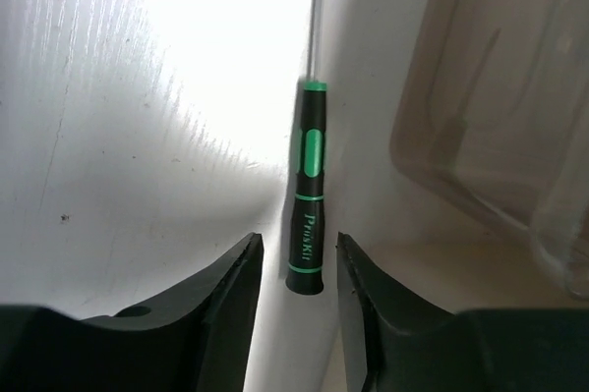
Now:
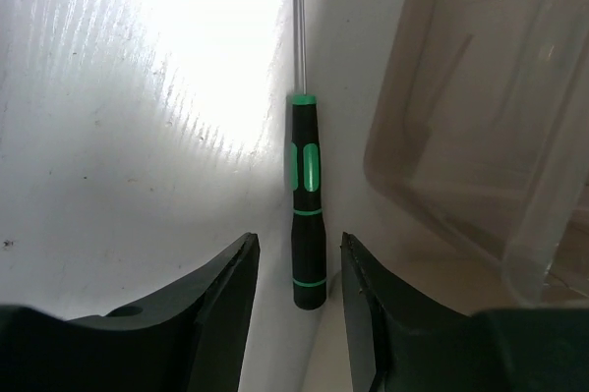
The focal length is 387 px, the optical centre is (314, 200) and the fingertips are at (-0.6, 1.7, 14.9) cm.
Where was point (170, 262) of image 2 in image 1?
[208, 240]
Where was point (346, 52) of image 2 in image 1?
[369, 41]
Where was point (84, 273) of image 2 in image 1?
[129, 249]
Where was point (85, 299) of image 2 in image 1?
[130, 274]
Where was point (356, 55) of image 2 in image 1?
[379, 44]
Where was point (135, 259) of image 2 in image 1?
[175, 237]
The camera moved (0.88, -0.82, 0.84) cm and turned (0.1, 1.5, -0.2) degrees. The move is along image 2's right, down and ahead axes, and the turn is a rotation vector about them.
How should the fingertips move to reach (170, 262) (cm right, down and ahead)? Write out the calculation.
Same point in image 1: (208, 240)
Lens distortion: small
With the camera's turn undone = (208, 240) rotated by (-0.1, -1.5, 0.2) degrees = (197, 241)
Shift in x = 197 - 170 = 27 px
Pixels from centre = 197 - 314 = -117 px
Depth = (focal length * move right - pixels from centre * move ahead) / shift = (387 * 0.88 - (-117) * 0.84) / 27 = (340.56 - (-98.28)) / 27 = 438.84 / 27 = 16.3 cm
Right of the camera = (x - centre x) * depth / focal length = (170 - 314) * 16.3 / 387 = -6.1 cm
Down from the camera = (y - centre y) * depth / focal length = (262 - 200) * 16.3 / 387 = 2.6 cm
From the fingertips = (right, down, depth) - fingertips = (-6.1, 2.6, 16.3) - (-0.6, 1.7, 14.9) = (-5.5, 0.9, 1.4) cm
Would the fingertips close on that exact spot? no
